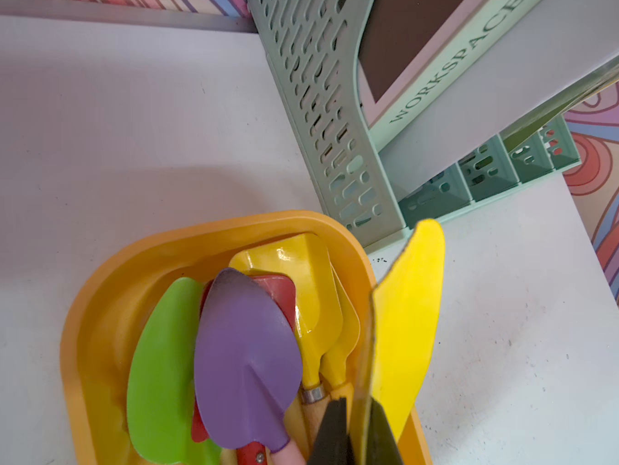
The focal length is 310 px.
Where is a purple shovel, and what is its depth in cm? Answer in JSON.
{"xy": [247, 356], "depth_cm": 17.8}
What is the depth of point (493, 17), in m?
0.146
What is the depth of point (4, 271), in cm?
17.0
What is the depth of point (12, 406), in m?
0.160
